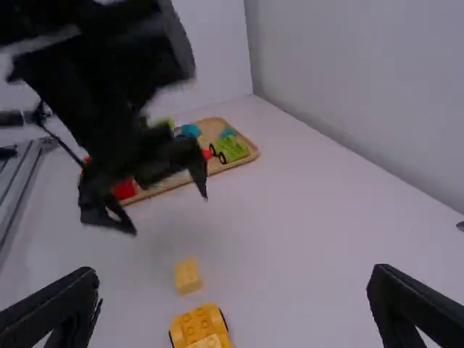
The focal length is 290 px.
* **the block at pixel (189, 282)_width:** 0.03 meters
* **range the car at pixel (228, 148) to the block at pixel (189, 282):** 0.33 meters
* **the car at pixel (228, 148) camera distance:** 0.62 meters
